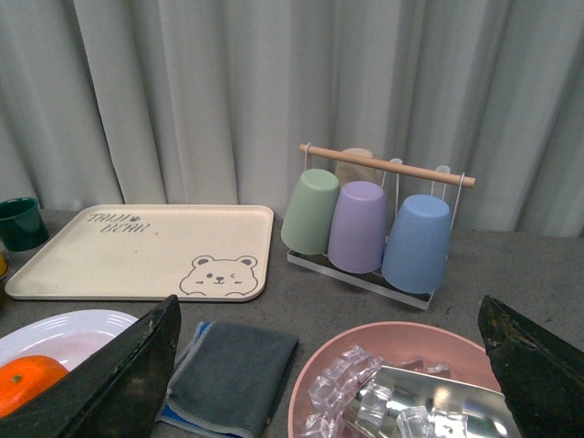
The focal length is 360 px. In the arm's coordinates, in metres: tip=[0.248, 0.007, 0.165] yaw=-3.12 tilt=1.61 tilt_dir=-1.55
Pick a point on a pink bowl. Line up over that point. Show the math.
Pink bowl: pixel (325, 365)
Where the gripper would land: below the image
Offset right in the image ≈ 0.015 m
Offset up in the image ≈ 0.147 m
Image right, in the arm's axes = (cos(yaw), sin(yaw)) = (cos(-3.12), sin(-3.12)) = (-1.000, -0.022)
Image up, in the arm's axes = (-sin(yaw), cos(yaw)) = (0.022, -1.000)
Move = offset right × image right + offset up × image up = 0.015 × (-1.000, -0.022) + 0.147 × (0.022, -1.000) = (-0.012, -0.147) m
New position = tip + move = (0.248, 0.007) + (-0.012, -0.147) = (0.236, -0.140) m
Distance to move = √((-0.012)² + (-0.147)²) = 0.147 m
Lined up already (within 0.02 m)? 0.147 ≥ 0.02, so no
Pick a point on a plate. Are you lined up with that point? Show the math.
Plate: pixel (68, 328)
Where the gripper would land: below the image
Offset right in the image ≈ -0.284 m
Offset up in the image ≈ 0.245 m
Image right, in the arm's axes = (cos(yaw), sin(yaw)) = (cos(-3.12), sin(-3.12)) = (-1.000, -0.022)
Image up, in the arm's axes = (-sin(yaw), cos(yaw)) = (0.022, -1.000)
Move = offset right × image right + offset up × image up = -0.284 × (-1.000, -0.022) + 0.245 × (0.022, -1.000) = (0.289, -0.239) m
New position = tip + move = (0.248, 0.007) + (0.289, -0.239) = (0.537, -0.232) m
Distance to move = √(0.289² + (-0.239)²) = 0.375 m
Lined up (within 0.02 m)? 0.375 ≥ 0.02, so no
